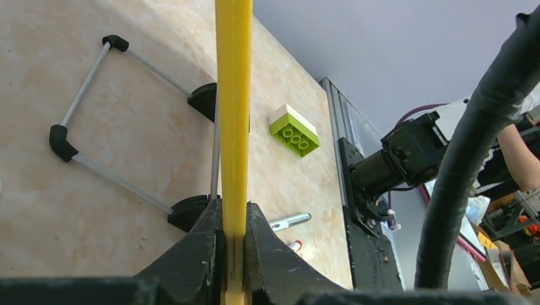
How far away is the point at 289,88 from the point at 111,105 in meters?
0.400

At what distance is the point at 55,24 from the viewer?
0.303 m

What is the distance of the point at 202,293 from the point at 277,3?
2.508 ft

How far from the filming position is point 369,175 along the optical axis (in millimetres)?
606

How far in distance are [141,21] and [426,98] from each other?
692mm

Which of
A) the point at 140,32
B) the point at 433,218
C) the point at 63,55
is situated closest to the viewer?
the point at 433,218

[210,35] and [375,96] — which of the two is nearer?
[210,35]

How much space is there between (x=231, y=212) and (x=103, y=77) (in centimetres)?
26.0

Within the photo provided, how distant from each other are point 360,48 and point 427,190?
35.1 cm

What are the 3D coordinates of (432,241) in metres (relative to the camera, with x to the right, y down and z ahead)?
(0.040, 0.022, 0.101)

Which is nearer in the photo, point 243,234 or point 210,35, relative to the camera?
point 243,234

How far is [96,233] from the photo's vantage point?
232 millimetres

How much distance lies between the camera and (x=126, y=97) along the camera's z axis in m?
0.324

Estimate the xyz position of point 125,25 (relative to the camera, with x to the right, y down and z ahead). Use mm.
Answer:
(-147, -129, 382)

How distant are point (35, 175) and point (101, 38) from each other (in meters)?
0.169

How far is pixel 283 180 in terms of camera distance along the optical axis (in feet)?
1.531

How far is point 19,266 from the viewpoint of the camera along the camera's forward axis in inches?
7.35

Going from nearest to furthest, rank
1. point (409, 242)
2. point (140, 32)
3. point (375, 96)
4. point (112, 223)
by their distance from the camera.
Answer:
point (112, 223)
point (140, 32)
point (409, 242)
point (375, 96)

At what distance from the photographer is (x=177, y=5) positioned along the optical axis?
0.501m

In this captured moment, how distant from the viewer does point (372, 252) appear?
54.3 cm

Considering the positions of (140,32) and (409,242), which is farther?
(409,242)

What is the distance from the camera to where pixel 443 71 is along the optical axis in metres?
0.857

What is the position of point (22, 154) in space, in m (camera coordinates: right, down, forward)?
(-0.151, 0.001, 0.221)
